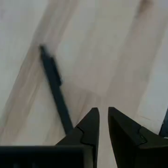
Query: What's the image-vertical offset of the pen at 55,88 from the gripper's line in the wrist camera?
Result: In the end effector's frame, the pen at 55,88's up/down displacement from the approach line is 0.4cm up.
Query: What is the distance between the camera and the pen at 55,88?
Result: The pen at 55,88 lies at roughly 14.2cm from the camera.
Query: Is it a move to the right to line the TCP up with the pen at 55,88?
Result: No.
